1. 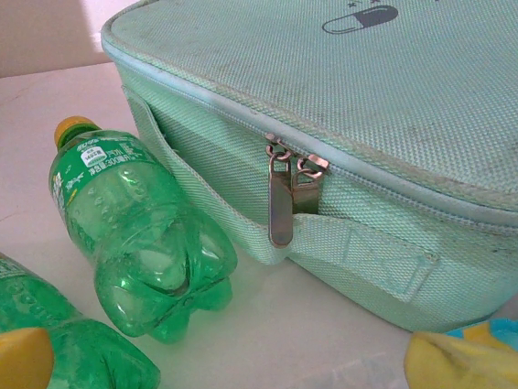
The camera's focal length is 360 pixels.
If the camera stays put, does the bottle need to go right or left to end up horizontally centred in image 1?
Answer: Right
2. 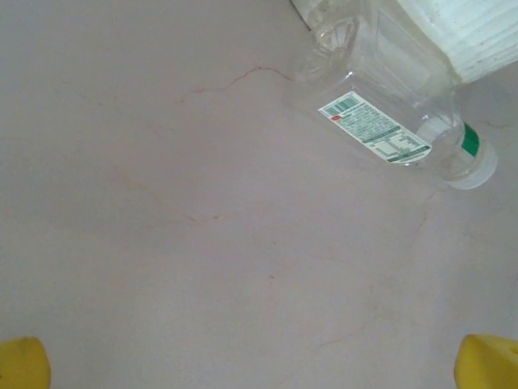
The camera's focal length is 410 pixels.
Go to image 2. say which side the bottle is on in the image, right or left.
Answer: Right
